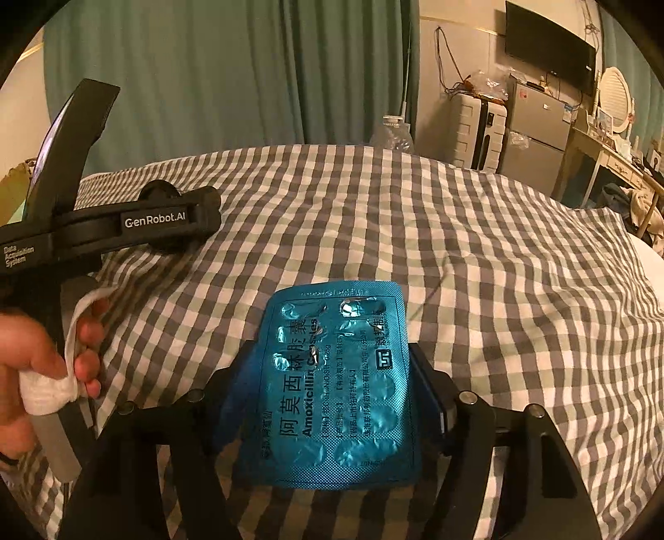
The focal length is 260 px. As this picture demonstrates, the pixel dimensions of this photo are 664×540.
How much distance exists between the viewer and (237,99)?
1.104 metres

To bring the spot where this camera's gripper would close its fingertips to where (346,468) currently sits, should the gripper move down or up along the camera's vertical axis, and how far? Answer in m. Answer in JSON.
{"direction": "down", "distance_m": 0.030}

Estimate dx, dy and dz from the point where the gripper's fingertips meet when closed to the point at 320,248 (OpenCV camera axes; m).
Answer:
(-0.009, -0.055, 0.031)

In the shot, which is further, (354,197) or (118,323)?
(354,197)

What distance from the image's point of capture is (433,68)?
3.587 ft

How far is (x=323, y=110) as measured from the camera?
156.7 centimetres

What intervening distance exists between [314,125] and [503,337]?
6.387 feet

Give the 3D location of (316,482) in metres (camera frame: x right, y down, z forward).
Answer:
(-0.006, 0.072, 0.069)

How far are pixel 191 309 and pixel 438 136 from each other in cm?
176.9

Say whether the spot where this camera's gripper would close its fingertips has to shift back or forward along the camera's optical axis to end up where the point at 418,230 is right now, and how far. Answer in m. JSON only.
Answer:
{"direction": "forward", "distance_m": 0.037}

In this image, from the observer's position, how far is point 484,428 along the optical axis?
0.190 ft

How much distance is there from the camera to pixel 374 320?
0.353 feet

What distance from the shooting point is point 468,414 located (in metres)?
0.065

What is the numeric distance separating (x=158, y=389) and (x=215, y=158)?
0.873ft

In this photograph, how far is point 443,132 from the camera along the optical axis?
1.373m

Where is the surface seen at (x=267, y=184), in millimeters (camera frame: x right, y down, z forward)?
(-57, -83, 211)

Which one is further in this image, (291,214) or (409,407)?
(291,214)

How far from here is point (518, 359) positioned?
0.098 meters

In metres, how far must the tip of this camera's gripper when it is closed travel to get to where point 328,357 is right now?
0.030

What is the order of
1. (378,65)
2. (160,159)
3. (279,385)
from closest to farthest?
(279,385) < (160,159) < (378,65)

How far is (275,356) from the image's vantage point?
103 mm

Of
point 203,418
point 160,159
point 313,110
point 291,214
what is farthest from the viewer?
point 313,110

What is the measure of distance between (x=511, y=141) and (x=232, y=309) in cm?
145.0

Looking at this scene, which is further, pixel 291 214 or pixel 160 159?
pixel 160 159

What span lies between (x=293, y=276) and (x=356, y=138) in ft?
6.042

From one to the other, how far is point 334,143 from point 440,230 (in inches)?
73.33

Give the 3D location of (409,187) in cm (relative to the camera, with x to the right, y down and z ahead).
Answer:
(6.4, -7.5, 19.8)
